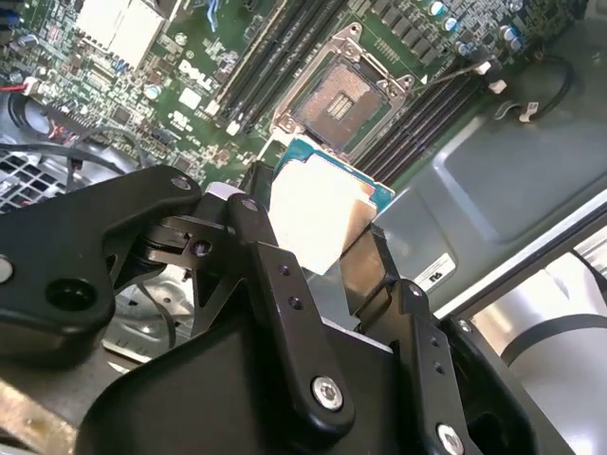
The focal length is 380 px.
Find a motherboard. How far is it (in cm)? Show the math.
Location: (215, 82)
Edges: (27, 92), (489, 92)
Apparent size = 489 − 27 = 462 px
Physical size ≈ 35.3 cm
Depth = focal length × physical size / apparent size = 380 × 35.3 / 462 = 29.0 cm
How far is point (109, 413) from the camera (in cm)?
5.2
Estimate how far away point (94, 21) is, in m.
0.252
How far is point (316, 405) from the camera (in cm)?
6.0
